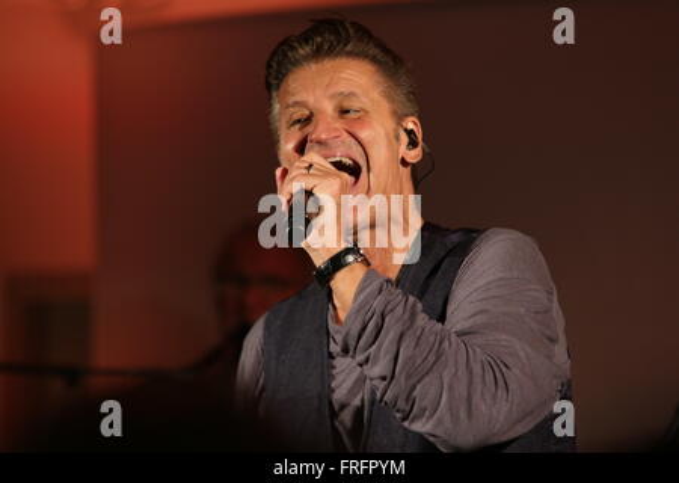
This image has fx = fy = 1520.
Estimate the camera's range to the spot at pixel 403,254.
7.5 ft

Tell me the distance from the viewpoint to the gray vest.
7.5 ft

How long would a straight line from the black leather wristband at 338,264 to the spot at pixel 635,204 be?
2.1 ft

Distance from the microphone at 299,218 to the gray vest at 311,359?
1.1 ft

